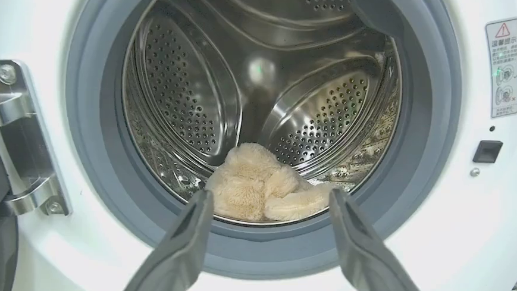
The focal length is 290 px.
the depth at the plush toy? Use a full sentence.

In camera coordinates, the plush toy has a depth of 427mm.

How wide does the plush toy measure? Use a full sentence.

The plush toy measures 97mm across.

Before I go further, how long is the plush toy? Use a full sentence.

The length of the plush toy is about 148mm.

